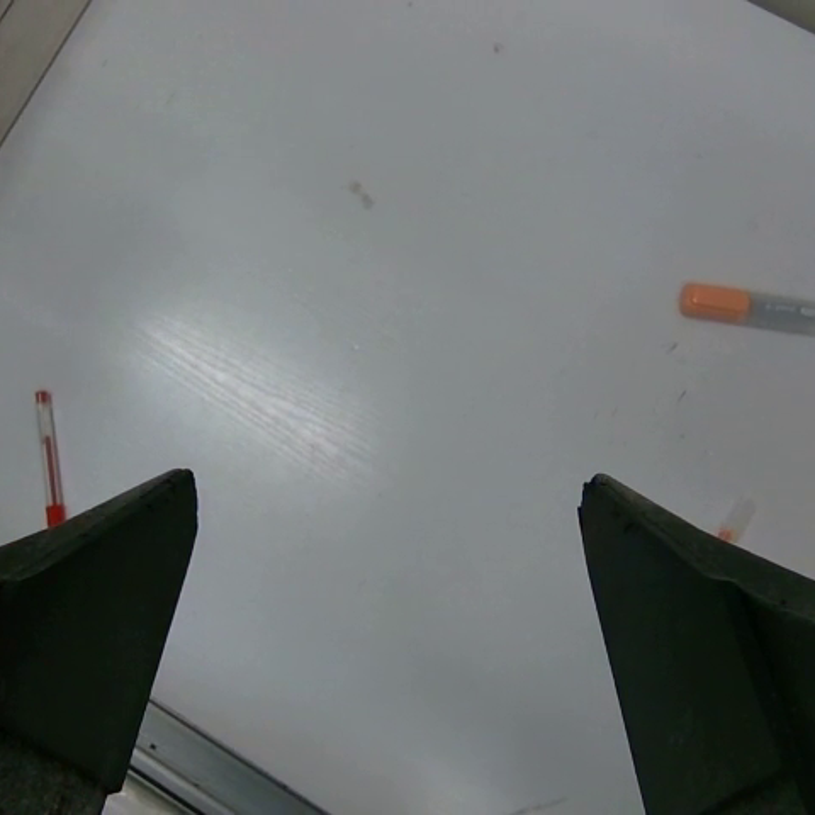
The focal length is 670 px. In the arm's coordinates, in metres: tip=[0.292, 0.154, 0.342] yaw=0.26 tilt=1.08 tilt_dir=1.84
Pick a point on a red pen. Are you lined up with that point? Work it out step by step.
Red pen: at (44, 408)
Going straight down, the gripper lands at: (412, 528)
Offset right in the image ~ -0.268 m
Offset up in the image ~ 0.084 m
Image right, in the arm's axes = (cos(yaw), sin(yaw)) = (cos(0.26), sin(0.26)) = (0.966, 0.257)
Image up, in the arm's axes = (-sin(yaw), cos(yaw)) = (-0.257, 0.966)
Move = offset right * image right + offset up * image up = -0.268 * (0.966, 0.257) + 0.084 * (-0.257, 0.966) = (-0.280, 0.012) m
New position = tip + move = (0.292, 0.154) + (-0.280, 0.012) = (0.012, 0.166) m
Length of the move = sqrt((-0.280)**2 + 0.012**2) = 0.280 m
Lined up (within 0.02 m)? 0.280 >= 0.02, so no
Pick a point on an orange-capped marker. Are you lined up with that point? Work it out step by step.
Orange-capped marker: at (705, 301)
Going straight down, the gripper lands at: (412, 528)
Offset right in the image ~ 0.214 m
Offset up in the image ~ 0.163 m
Image right, in the arm's axes = (cos(yaw), sin(yaw)) = (cos(0.26), sin(0.26)) = (0.966, 0.257)
Image up, in the arm's axes = (-sin(yaw), cos(yaw)) = (-0.257, 0.966)
Move = offset right * image right + offset up * image up = 0.214 * (0.966, 0.257) + 0.163 * (-0.257, 0.966) = (0.165, 0.212) m
New position = tip + move = (0.292, 0.154) + (0.165, 0.212) = (0.457, 0.366) m
Length of the move = sqrt(0.165**2 + 0.212**2) = 0.269 m
Lined up (within 0.02 m)? 0.269 >= 0.02, so no
